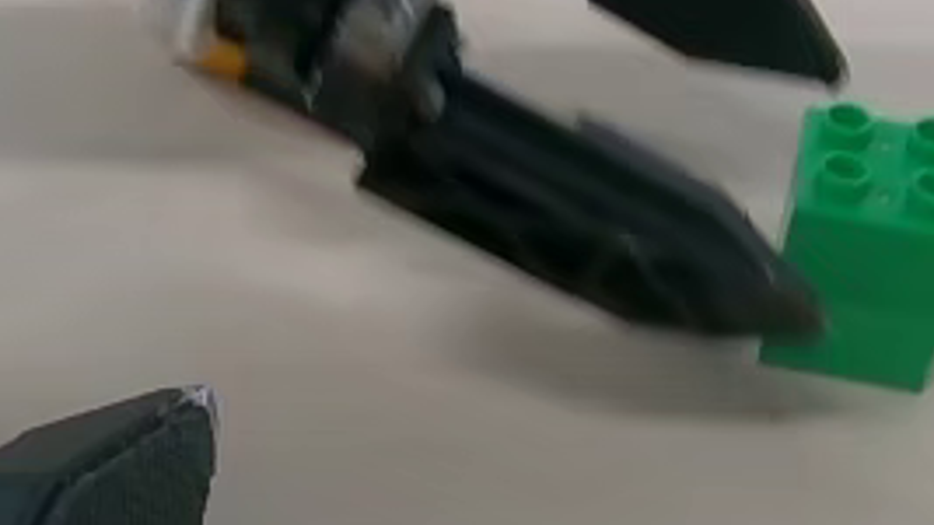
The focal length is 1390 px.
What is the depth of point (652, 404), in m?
0.248
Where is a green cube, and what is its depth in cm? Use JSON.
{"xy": [879, 236], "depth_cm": 23.4}
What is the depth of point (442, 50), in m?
0.218
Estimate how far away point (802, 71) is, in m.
0.274
